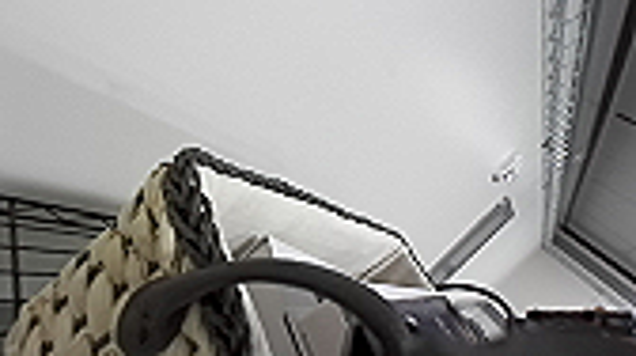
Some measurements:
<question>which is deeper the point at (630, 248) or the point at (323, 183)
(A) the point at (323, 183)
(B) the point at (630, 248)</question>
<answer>B</answer>
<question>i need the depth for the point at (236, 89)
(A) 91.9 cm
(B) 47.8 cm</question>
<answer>B</answer>
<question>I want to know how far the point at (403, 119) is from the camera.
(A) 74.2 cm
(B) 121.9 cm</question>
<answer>A</answer>
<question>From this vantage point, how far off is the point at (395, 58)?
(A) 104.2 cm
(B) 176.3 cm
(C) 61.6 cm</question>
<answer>C</answer>
